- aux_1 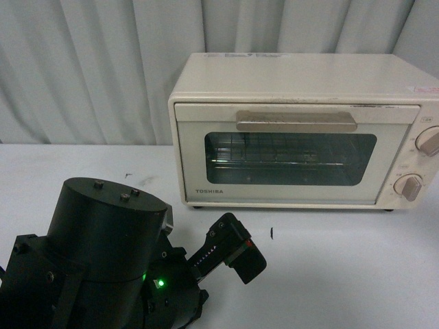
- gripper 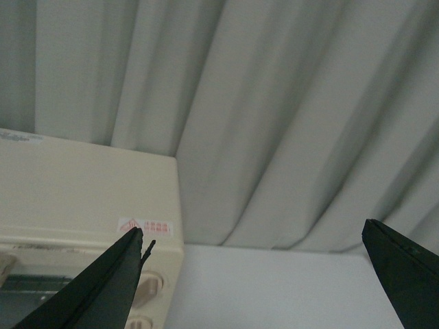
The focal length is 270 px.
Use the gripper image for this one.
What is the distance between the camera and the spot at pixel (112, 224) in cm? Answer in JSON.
{"estimate_cm": 27.9}
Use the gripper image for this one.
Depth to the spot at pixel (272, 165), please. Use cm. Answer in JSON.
{"estimate_cm": 46.4}
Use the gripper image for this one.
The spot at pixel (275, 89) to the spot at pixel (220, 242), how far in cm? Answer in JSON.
{"estimate_cm": 33.6}
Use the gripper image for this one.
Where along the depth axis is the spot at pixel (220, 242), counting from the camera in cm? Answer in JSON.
{"estimate_cm": 58.2}
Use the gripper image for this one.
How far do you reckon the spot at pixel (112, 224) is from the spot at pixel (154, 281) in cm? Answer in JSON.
{"estimate_cm": 7.4}
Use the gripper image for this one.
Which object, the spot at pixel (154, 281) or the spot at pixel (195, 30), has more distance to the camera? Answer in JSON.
{"estimate": "spot at pixel (195, 30)"}
